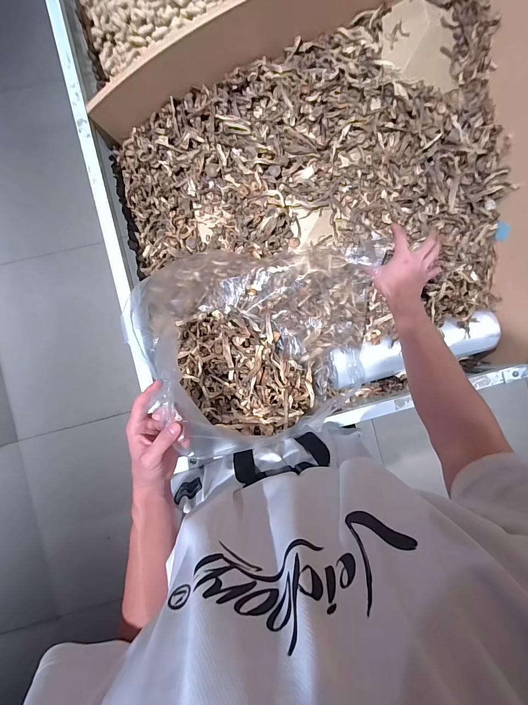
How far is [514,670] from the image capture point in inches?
5.46

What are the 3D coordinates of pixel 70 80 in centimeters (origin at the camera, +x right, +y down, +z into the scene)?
(-38.6, -54.2, 60.5)

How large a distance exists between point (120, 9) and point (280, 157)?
1.635ft

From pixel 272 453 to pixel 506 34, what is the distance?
2.659 feet

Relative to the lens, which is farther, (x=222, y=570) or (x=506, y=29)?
(x=506, y=29)

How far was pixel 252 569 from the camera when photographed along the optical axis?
0.828ft

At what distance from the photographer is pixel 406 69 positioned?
1.771 feet

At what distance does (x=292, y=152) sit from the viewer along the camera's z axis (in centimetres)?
58.1

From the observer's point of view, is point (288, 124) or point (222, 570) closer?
point (222, 570)

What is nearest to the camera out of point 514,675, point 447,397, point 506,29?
point 514,675

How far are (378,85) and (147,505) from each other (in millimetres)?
782

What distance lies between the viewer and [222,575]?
0.236 m

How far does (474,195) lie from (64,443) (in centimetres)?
204.5

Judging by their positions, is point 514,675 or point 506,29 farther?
point 506,29

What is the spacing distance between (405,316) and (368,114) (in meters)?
0.368

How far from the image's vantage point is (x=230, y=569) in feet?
0.803

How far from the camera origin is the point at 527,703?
0.129 m

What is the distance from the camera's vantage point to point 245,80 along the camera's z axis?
58.6cm

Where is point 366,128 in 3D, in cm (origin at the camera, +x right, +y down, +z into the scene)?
(18.2, -39.7, 53.9)

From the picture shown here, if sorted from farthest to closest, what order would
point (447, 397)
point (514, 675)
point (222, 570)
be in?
point (447, 397)
point (222, 570)
point (514, 675)

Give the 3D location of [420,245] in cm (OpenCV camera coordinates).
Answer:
(28.8, -19.6, 55.8)

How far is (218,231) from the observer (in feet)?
2.069

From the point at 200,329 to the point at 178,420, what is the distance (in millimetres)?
230
